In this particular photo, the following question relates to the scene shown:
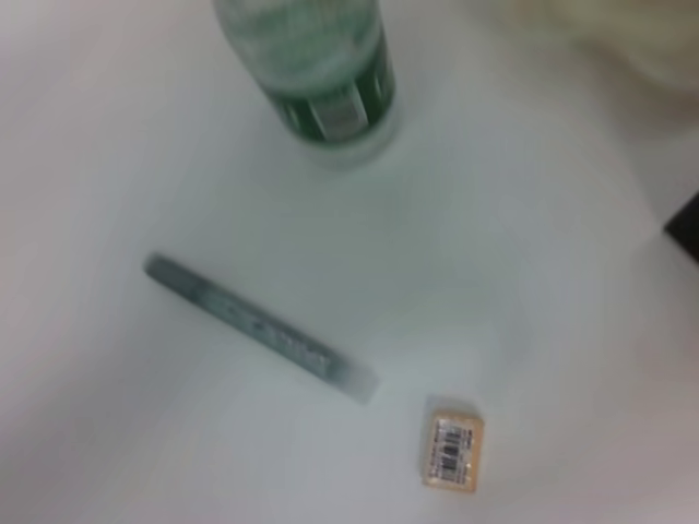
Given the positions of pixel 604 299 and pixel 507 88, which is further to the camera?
pixel 507 88

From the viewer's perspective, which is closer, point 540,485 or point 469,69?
point 540,485

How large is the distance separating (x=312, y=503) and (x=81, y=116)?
247 mm

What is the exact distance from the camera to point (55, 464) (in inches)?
12.82

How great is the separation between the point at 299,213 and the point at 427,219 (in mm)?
65

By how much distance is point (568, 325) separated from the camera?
300 mm

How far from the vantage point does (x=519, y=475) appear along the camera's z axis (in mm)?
288

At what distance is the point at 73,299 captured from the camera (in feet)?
1.14

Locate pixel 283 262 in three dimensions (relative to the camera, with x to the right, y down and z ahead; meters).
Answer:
(-0.037, -0.001, 0.332)

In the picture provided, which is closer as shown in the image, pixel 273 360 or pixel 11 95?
pixel 273 360

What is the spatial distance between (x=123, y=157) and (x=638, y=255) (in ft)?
0.88

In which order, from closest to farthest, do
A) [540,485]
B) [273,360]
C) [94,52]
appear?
[540,485] < [273,360] < [94,52]

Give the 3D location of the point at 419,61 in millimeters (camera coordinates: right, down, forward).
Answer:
(33, -106, 349)

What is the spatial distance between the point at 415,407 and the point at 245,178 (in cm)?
14.7

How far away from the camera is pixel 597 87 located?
328mm

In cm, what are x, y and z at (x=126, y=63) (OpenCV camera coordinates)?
(-13.2, -11.4, 38.1)

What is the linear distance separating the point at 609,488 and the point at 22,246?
315mm

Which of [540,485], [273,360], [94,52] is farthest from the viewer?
[94,52]

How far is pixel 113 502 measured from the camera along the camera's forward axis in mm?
316

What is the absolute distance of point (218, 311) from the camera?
1.047 ft

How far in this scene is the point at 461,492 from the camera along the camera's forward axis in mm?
290

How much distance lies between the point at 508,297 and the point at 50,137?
0.875ft

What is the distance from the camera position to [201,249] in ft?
1.12
